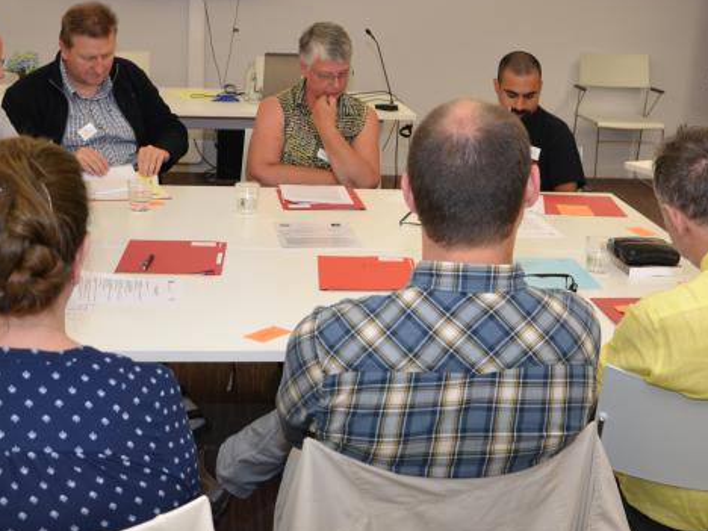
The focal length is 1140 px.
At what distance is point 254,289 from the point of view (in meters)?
2.80

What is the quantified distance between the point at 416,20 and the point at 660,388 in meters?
6.23

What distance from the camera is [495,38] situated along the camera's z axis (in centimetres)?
810

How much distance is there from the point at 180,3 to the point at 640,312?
617 centimetres

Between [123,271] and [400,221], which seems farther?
[400,221]

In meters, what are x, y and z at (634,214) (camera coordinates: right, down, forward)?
(0.94, -0.17, 3.78)

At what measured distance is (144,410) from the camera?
1600 millimetres

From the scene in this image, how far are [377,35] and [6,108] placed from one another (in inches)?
165

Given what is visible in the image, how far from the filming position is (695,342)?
2.03 m

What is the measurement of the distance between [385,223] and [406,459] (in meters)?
1.80

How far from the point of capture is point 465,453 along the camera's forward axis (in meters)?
1.74

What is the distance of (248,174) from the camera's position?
4.25m

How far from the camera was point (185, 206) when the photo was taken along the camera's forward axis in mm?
3653

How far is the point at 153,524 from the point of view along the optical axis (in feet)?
4.71

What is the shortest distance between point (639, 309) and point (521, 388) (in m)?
0.46

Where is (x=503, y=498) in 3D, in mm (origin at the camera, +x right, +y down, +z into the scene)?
(220, 342, 1698)

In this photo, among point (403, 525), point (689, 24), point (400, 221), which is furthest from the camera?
point (689, 24)

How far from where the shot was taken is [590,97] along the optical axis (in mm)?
8388

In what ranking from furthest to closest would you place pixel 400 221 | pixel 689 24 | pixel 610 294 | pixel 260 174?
1. pixel 689 24
2. pixel 260 174
3. pixel 400 221
4. pixel 610 294

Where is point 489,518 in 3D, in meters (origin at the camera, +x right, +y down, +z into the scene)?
(0.20, 0.37, 1.71)

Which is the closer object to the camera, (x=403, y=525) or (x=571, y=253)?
(x=403, y=525)

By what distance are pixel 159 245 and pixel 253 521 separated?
0.81m

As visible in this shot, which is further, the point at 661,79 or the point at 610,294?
the point at 661,79
